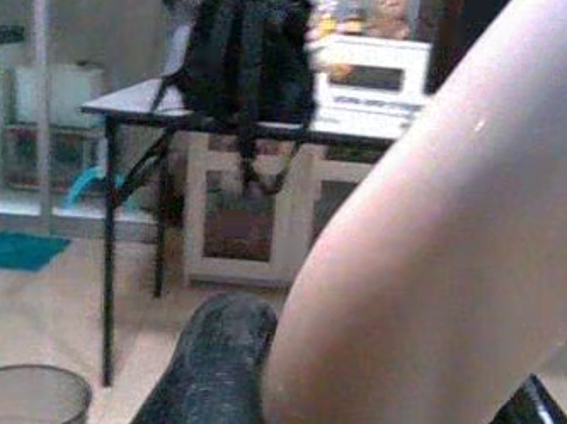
Q1. Tell me by how much the spot at 225,123 is farther from the camera than the spot at 244,402. Answer in mm.
A1. 1233

Q2. Between the spot at 310,108 and the spot at 225,123, how far is it? Answer in mm.
A2. 162

Q3. Estimate depth: the spot at 310,108. Answer in mm.
A3. 1312

Q4. Tell me how far into the scene the spot at 251,314 sits, measured from the camera. Answer in mm.
A4. 75

